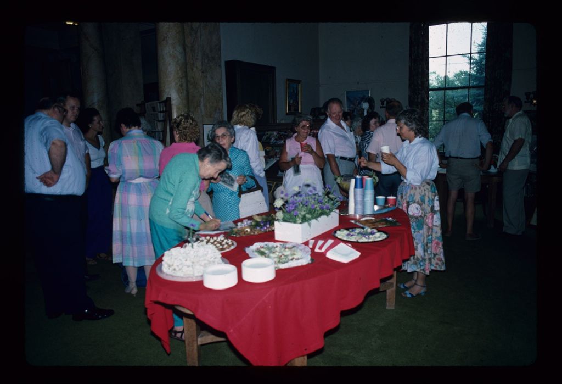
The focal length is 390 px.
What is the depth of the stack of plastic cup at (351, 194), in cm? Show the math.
Edges: (351, 178), (351, 215)
Real span ≈ 31.4 cm
Apparent span = 215 - 178 = 37 px
Distance = focal length × real span / apparent span = 390 × 31.4 / 37 = 331.0 cm
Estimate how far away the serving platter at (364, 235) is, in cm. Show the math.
Edges: (333, 235), (388, 235)
Real span ≈ 38.3 cm
Apparent span = 388 - 333 = 55 px
Distance = focal length × real span / apparent span = 390 × 38.3 / 55 = 271.6 cm
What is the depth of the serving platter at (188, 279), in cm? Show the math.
Edges: (156, 269), (229, 263)
Real span ≈ 38.2 cm
Apparent span = √((229 - 156)² + (269 - 263)²) = 73 px
Distance = focal length × real span / apparent span = 390 × 38.2 / 73 = 204.1 cm
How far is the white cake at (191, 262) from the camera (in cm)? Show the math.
Edges: (161, 263), (221, 257)
Real span ≈ 32.4 cm
Apparent span = √((221 - 161)² + (263 - 257)²) = 60 px
Distance = focal length × real span / apparent span = 390 × 32.4 / 60 = 210.6 cm
